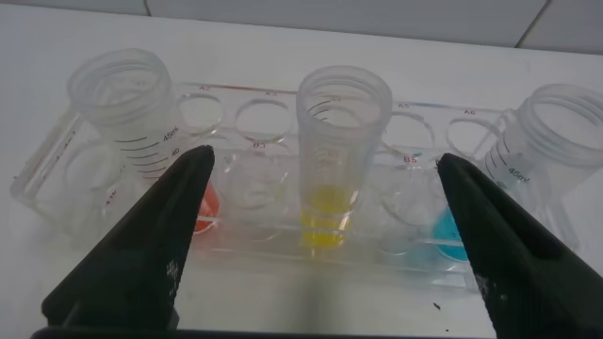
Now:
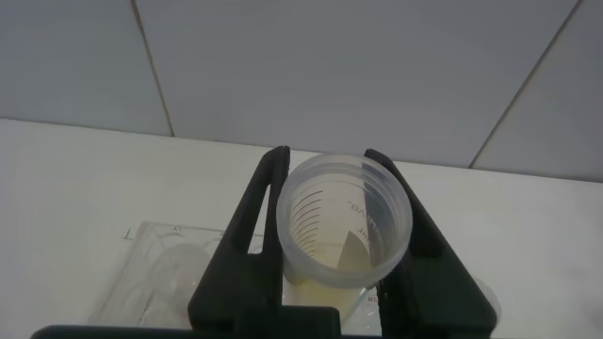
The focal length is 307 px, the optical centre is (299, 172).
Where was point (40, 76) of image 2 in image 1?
out of view
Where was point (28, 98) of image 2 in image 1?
out of view
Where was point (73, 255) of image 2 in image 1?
[27, 144]
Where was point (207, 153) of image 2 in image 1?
[190, 35]
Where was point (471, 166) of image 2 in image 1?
[518, 45]
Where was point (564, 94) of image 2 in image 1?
out of view
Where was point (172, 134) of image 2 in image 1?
[148, 13]
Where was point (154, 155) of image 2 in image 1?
[125, 38]
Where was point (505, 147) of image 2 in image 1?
[568, 12]
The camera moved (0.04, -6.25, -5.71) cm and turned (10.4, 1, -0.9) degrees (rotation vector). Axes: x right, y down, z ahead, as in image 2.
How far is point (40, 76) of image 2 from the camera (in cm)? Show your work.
Same point in image 1: out of view, so can't triangulate
Depth ≈ 36.3 cm
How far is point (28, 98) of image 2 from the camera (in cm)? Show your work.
Same point in image 1: out of view, so can't triangulate
Depth ≈ 38.7 cm
